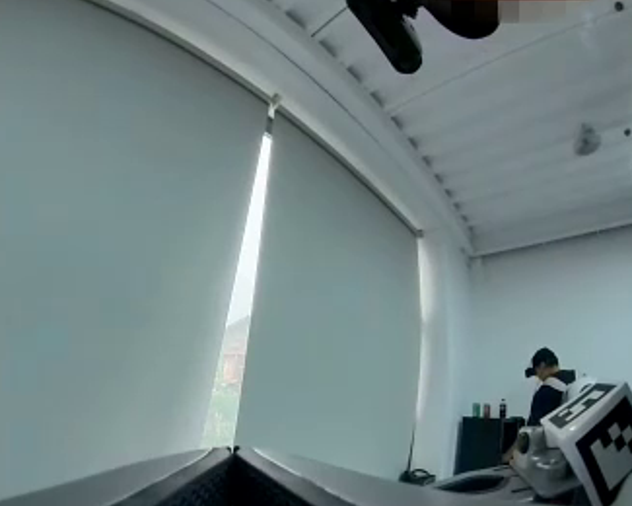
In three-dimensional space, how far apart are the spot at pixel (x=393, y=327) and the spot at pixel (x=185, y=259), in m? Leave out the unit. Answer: 1.455
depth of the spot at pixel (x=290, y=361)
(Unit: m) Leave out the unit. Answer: 1.154
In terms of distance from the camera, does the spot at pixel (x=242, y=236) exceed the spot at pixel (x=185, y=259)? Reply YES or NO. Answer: YES
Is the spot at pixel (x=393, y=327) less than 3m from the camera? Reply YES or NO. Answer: YES
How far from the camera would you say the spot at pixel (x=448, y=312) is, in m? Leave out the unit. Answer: 2.272
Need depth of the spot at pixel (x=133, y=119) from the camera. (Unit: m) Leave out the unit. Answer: 0.912
